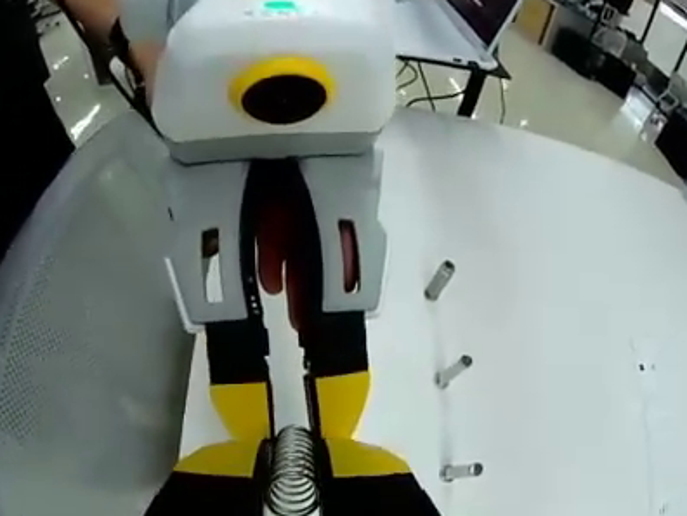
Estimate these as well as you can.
quick check: the spot at pixel (45, 478) or the spot at pixel (71, 369) closer to cam? Answer in JSON. -> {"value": "spot at pixel (45, 478)"}
What's the z-distance of the spot at pixel (200, 254) from the camera, in cm? Answer in JSON. -> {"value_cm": 12.3}
Say how far the spot at pixel (45, 478) is from the spot at pixel (150, 428). (Unit: cm) Answer in JSON. -> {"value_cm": 13.1}
Range to the spot at pixel (179, 101), in cm? Answer in JSON. -> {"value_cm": 8.4}
